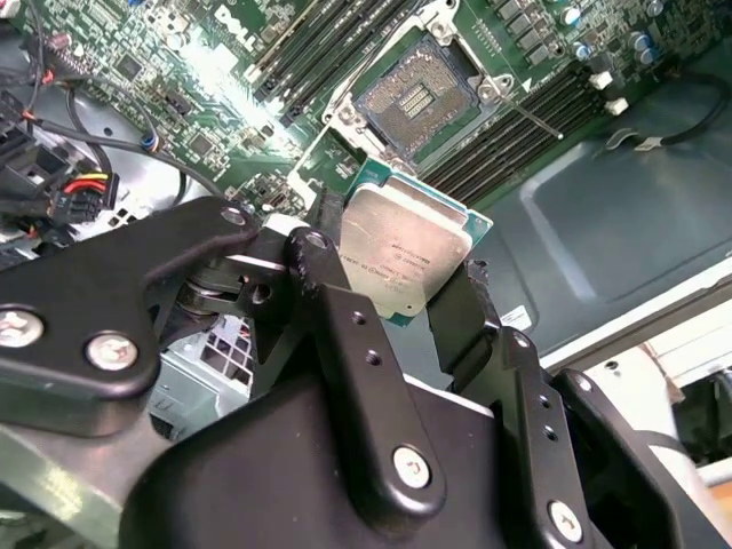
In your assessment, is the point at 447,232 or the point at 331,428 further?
the point at 447,232

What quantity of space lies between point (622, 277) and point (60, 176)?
294 mm

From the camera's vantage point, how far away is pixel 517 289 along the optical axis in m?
0.249

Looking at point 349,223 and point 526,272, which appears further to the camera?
point 526,272

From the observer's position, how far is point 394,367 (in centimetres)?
8.0

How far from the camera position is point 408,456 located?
6.4cm

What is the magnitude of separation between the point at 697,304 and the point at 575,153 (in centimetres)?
14.8

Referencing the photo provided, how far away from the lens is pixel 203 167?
0.304 meters

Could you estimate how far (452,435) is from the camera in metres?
0.083

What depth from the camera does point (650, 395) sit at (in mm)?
374

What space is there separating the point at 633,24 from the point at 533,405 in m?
0.258

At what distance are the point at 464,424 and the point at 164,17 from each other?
0.273 meters

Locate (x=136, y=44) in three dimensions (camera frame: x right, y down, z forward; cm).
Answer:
(-13.2, -13.2, 26.0)

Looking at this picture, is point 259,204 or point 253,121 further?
point 259,204

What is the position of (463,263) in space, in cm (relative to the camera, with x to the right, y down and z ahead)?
(3.2, -0.3, 14.8)

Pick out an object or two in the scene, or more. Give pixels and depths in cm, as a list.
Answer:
- thin locking lever (528, 117): 28.0 cm
- cpu (403, 254): 14.7 cm

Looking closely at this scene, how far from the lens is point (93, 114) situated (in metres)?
0.296

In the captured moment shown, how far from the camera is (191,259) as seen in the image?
0.087 m
